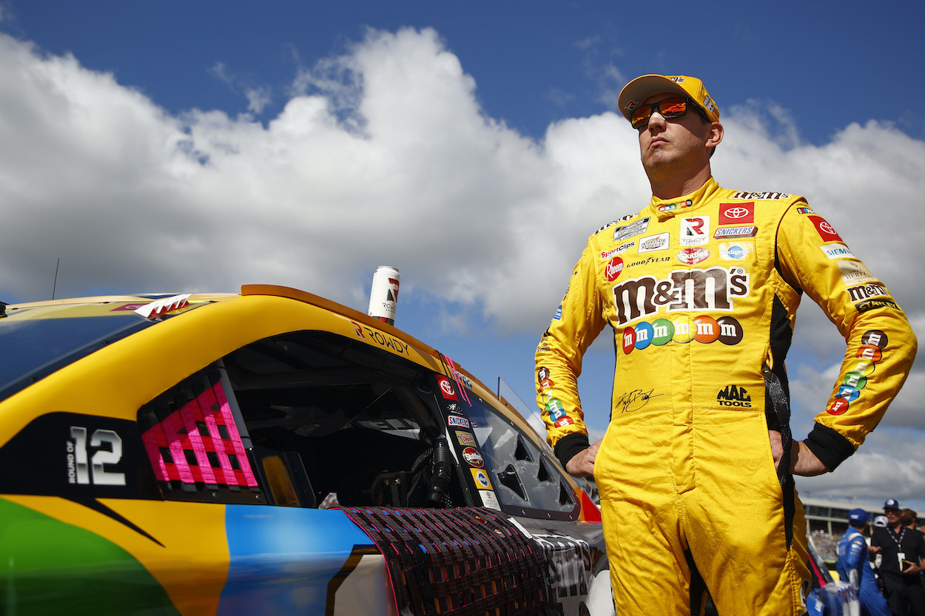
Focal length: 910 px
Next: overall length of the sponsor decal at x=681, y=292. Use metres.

0.27

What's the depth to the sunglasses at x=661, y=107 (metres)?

1.96

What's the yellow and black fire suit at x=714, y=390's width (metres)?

0.65

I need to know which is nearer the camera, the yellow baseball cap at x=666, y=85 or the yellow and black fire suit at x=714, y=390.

yellow and black fire suit

